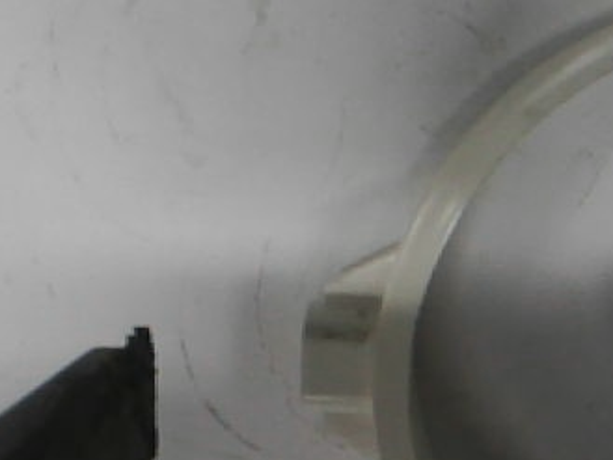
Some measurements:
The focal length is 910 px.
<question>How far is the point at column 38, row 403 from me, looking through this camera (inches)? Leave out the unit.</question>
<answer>3.9</answer>
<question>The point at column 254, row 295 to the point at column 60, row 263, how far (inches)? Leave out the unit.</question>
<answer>1.4</answer>
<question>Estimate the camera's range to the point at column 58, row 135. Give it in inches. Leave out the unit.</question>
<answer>6.5</answer>
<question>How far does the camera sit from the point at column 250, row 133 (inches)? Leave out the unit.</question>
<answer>6.3</answer>
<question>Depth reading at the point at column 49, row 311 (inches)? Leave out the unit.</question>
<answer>6.7</answer>
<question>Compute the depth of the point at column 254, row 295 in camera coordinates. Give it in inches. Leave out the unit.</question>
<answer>6.5</answer>
